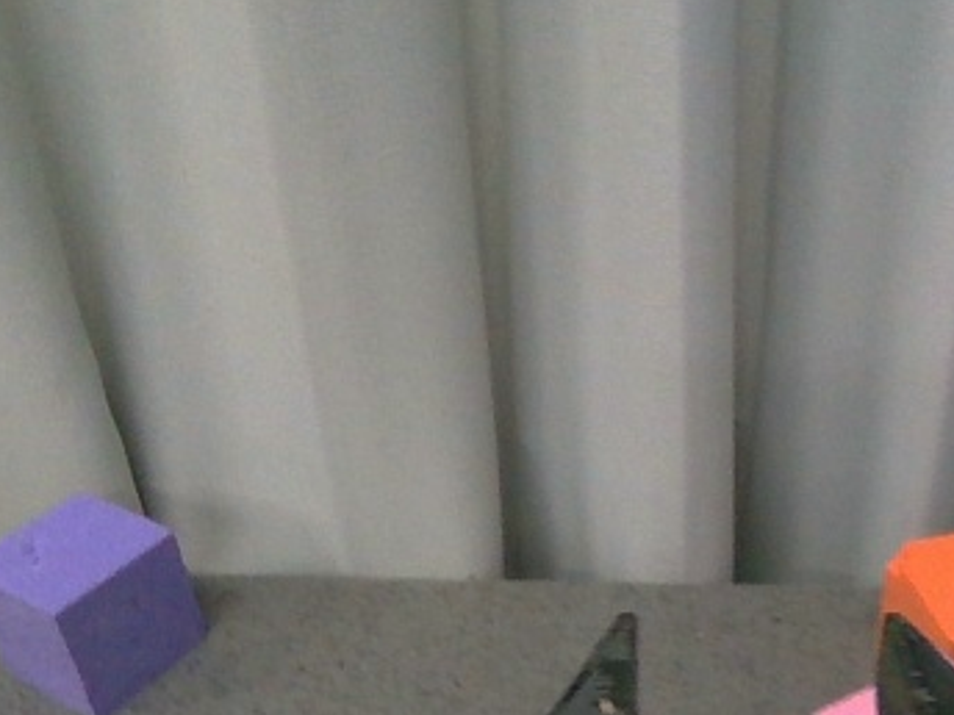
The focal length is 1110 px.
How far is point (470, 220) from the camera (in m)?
0.47
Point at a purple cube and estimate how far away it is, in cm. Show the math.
Pixel: (84, 602)
Opposite edges: (3, 662), (176, 546)
Size in pixels = √((176 - 3)² + (662 - 546)²) = 208 px
Physical size ≈ 8.9 cm
Distance from the camera = focal length · physical size / size in pixels = 1110 · 8.9 / 208 = 47.5 cm
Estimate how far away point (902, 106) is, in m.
0.46
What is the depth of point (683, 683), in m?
0.47
